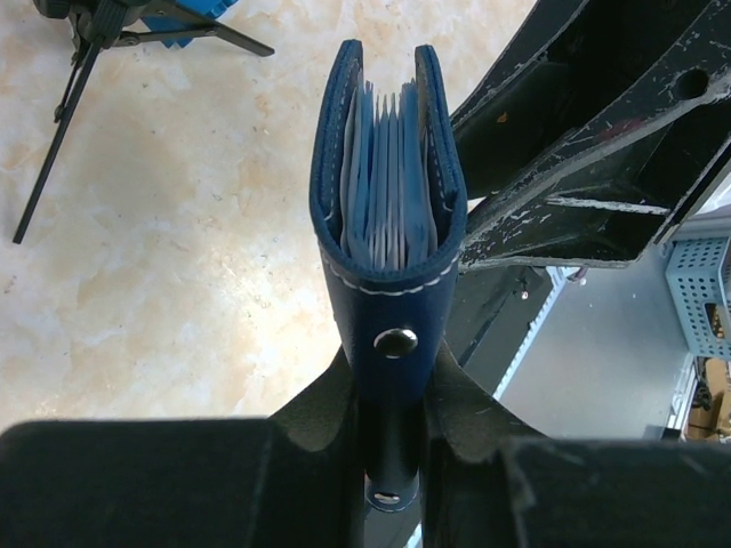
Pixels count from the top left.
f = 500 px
Prompt: closer to camera: the spot at (454, 414) or the spot at (664, 296)?
Response: Looks like the spot at (454, 414).

Prompt: Could you estimate how far the spot at (242, 277) is from the camera?
Response: I'd estimate 317 mm.

Prompt: quick check: the spot at (278, 106) or the spot at (402, 216) closer to cam?
Response: The spot at (402, 216) is nearer.

Prompt: Relative to the camera, is the spot at (192, 344) farther off than the spot at (565, 425)? True or false?
Response: False.

